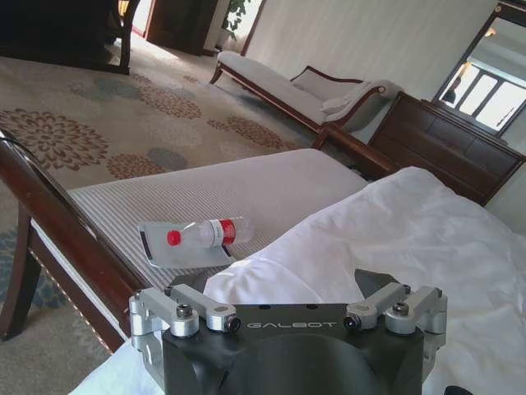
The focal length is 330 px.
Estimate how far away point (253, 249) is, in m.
0.822
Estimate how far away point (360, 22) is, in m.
3.426
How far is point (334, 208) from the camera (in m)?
0.772
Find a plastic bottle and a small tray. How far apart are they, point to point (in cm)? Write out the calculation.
Plastic bottle: pixel (209, 233), depth ~ 71.8 cm
Small tray: pixel (177, 250), depth ~ 68.6 cm
Gap in the image plane ~ 7.3 cm
Depth gap = 71.8 - 68.6 = 3.2 cm
Total distance = sqrt(gap in the image plane**2 + depth gap**2) = sqrt(7.3**2 + 3.2**2) = 8.0 cm
